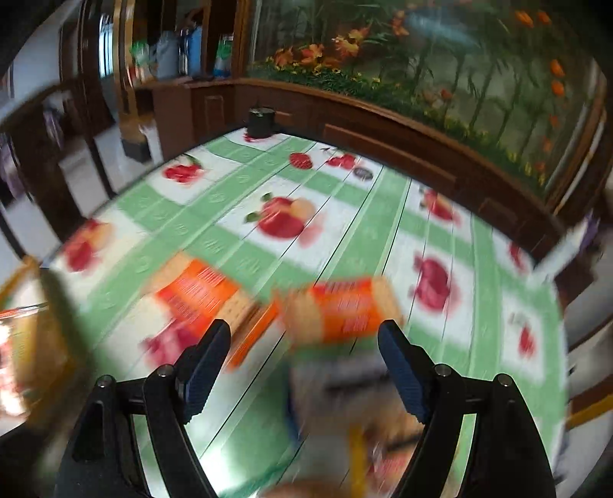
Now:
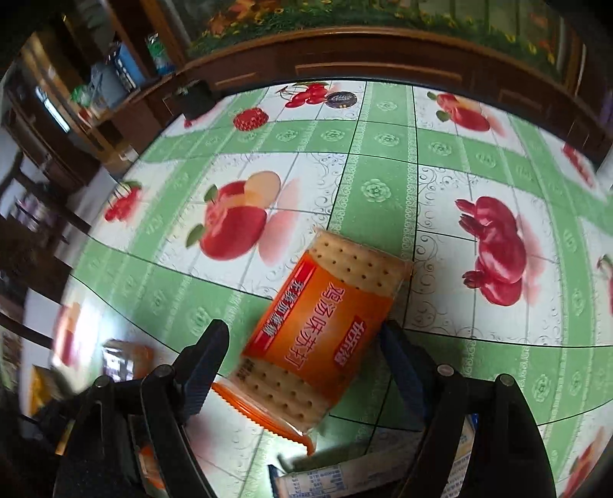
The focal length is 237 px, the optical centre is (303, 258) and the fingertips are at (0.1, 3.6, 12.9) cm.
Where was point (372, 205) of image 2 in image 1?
[366, 240]
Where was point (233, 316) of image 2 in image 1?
[272, 272]
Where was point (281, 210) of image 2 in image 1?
[314, 225]
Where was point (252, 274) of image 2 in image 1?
[289, 253]
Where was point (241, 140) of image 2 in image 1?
[293, 172]
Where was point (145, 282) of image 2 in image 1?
[201, 232]
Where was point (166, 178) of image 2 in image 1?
[228, 171]
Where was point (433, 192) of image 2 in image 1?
[402, 245]
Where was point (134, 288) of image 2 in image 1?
[188, 232]
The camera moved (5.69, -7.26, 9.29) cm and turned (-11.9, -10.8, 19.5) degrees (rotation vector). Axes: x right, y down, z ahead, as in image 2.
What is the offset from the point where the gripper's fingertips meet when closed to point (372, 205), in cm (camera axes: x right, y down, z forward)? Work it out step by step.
Match in image 1: (366, 240)
Lens distortion: small
Without the rotation = (366, 240) rotated by (11.9, 10.8, -19.5) degrees = (401, 156)
Shift in y = 156 - 205 = -49 px
Pixels from centre = 156 - 258 = -102 px
Depth = (focal length * move down - pixels from centre * move ahead) / shift = (237 * (-7.26) - (-102) * 9.29) / (-49) = (-1720.62 - (-947.58)) / (-49) = -773.04 / (-49) = 15.8 cm
Right of the camera ~ 4.8 cm
Down from the camera ~ -3.7 cm
From the fingertips = (right, down, depth) - fingertips = (4.8, -3.7, 15.8) - (0.1, 3.6, 12.9) = (4.7, -7.3, 2.9) cm
If I closed now, would that point be between the fingertips? no
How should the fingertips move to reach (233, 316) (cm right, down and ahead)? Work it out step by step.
Match in image 1: (272, 272)
Lens distortion: small
Without the rotation = (272, 272) rotated by (11.9, 10.8, -19.5) degrees = (314, 225)
Shift in y = 225 - 316 = -91 px
Pixels from centre = 225 - 258 = -33 px
Depth = (focal length * move down - pixels from centre * move ahead) / shift = (237 * (-7.26) - (-33) * 9.29) / (-91) = (-1720.62 - (-306.57)) / (-91) = -1414.05 / (-91) = 15.5 cm
Right of the camera ~ -4.9 cm
Down from the camera ~ 4.0 cm
From the fingertips = (right, down, depth) - fingertips = (-4.9, 4.0, 15.5) - (0.1, 3.6, 12.9) = (-5.0, 0.4, 2.6) cm
If I closed now, would that point be between the fingertips? no
